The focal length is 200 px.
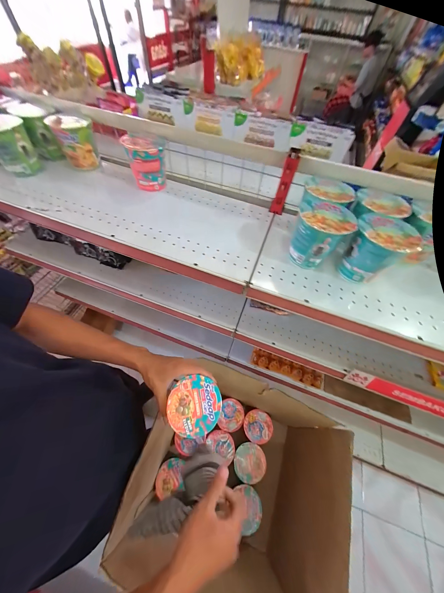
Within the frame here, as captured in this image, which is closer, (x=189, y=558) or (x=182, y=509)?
(x=189, y=558)

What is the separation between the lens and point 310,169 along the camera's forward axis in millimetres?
469

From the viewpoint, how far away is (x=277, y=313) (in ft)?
2.150

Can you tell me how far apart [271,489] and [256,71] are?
2.311 m

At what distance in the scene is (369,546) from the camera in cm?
96.1

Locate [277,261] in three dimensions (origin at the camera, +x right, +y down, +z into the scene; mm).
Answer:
(127, -79, 453)

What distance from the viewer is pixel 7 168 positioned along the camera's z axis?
53.0 cm

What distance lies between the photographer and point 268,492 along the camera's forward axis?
0.706 m

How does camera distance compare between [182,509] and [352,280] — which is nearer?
[182,509]

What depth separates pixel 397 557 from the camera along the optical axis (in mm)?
919

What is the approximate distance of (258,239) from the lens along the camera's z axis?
0.500 m

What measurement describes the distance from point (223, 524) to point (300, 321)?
0.500 meters

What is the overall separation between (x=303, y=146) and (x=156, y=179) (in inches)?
18.17

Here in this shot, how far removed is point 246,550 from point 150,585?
54.9 centimetres

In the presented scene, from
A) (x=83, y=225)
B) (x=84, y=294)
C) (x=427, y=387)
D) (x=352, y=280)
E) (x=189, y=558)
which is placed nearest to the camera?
(x=189, y=558)

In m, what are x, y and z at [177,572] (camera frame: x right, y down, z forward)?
(-0.057, 0.356, 0.258)

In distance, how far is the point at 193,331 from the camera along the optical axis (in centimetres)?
88.7

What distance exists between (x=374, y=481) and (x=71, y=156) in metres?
1.965

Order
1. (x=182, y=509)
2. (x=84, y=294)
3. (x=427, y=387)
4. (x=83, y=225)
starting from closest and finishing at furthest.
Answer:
1. (x=182, y=509)
2. (x=83, y=225)
3. (x=427, y=387)
4. (x=84, y=294)

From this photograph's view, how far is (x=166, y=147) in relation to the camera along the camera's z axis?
54.4 cm

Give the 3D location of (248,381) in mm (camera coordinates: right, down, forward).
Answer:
(73, 230, 539)

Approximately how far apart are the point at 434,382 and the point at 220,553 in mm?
658

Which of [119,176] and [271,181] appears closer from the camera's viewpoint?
[271,181]
